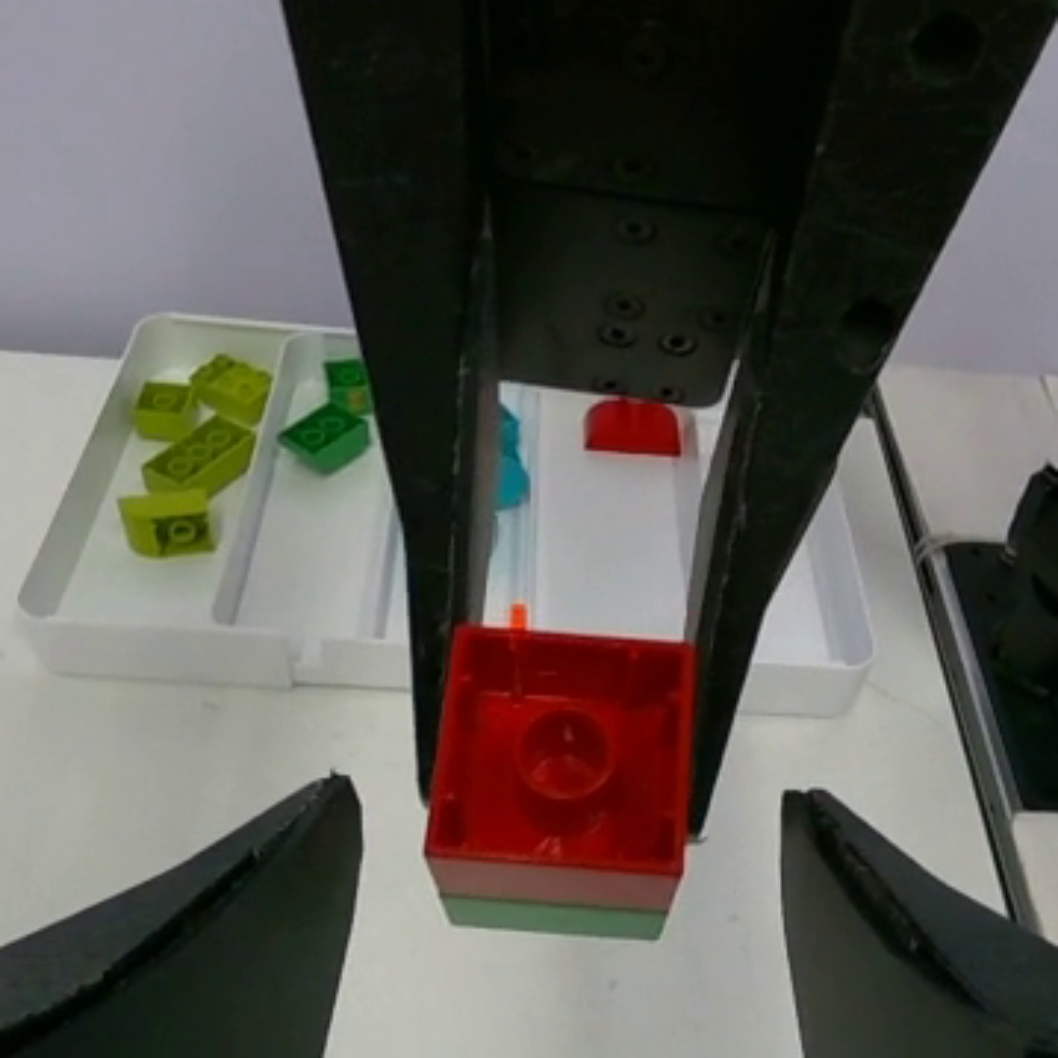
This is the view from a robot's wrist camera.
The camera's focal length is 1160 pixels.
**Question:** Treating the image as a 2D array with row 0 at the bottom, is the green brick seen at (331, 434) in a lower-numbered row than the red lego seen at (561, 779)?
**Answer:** No.

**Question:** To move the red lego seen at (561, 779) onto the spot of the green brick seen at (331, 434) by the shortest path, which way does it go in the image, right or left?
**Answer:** Left.

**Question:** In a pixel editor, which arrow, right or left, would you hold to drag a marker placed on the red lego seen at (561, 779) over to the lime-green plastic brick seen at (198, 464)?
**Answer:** Left.

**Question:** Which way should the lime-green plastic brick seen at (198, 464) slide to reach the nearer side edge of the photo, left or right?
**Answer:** Left.

